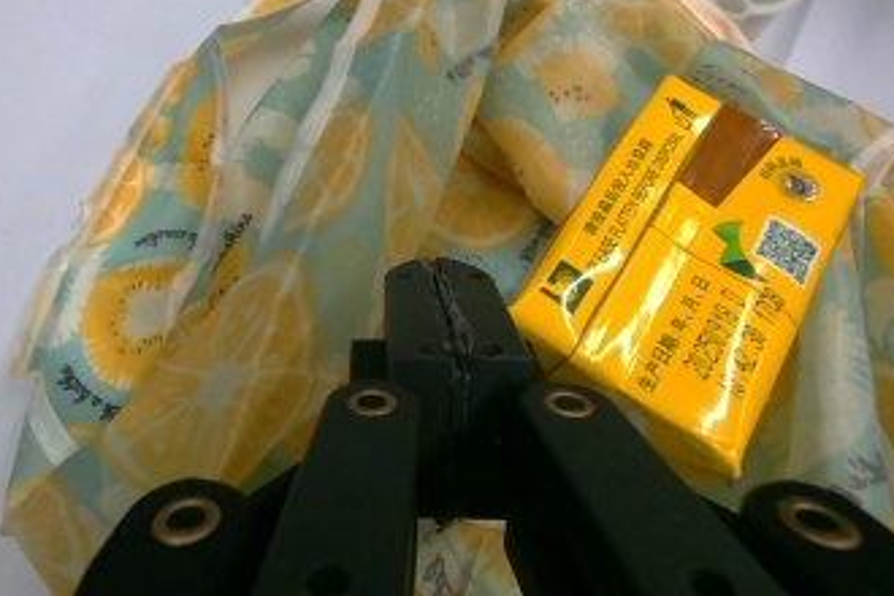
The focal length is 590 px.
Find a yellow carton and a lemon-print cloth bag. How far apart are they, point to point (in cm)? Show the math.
Yellow carton: at (659, 307), depth ≈ 9.6 cm
Lemon-print cloth bag: at (172, 291), depth ≈ 19.1 cm
Difference in the image plane ≈ 11.4 cm
Depth difference = 19.1 - 9.6 = 9.5 cm
Straight-line distance = sqrt(difference in the image plane^2 + depth difference^2) = sqrt(11.4^2 + 9.5^2) = 14.8 cm
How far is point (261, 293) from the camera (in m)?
0.11
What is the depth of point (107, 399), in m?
0.18
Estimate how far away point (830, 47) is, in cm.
27.6
